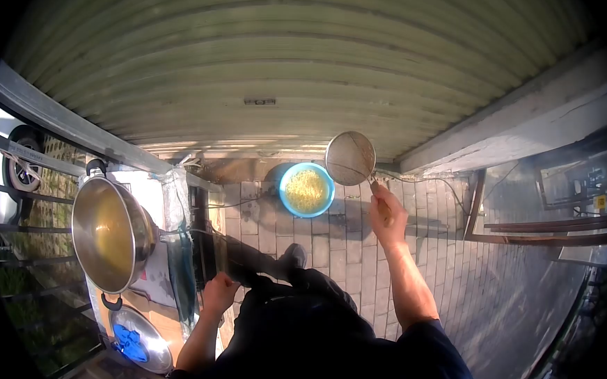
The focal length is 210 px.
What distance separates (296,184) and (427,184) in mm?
1152

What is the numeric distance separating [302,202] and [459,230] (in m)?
1.574

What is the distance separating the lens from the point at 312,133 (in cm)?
106.2

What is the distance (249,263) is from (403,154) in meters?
1.353

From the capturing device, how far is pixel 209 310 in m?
0.441

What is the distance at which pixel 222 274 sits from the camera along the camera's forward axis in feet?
1.748

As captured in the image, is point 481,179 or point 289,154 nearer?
point 289,154

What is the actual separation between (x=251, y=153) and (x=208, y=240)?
62.4 cm

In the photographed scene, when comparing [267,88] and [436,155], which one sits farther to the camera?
[436,155]

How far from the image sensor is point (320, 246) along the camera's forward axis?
4.848 ft

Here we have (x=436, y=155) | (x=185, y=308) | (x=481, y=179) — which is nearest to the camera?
(x=185, y=308)

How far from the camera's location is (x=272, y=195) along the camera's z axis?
1.467m

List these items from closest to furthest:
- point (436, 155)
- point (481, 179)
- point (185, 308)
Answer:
point (185, 308) → point (436, 155) → point (481, 179)

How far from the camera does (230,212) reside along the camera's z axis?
1.412 meters

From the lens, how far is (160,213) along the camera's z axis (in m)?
0.600

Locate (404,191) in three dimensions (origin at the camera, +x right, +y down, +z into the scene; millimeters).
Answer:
(827, 22, 1616)

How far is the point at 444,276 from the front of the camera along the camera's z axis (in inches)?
62.14

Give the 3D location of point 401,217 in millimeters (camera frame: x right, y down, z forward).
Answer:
(215, 63, 433)

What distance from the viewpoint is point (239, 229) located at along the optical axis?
1.428 metres

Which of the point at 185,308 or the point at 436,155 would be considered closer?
the point at 185,308

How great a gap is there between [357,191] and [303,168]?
16.66 inches

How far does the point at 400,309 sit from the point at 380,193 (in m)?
0.288

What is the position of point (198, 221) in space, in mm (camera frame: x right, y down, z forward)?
(-552, 174, 1027)
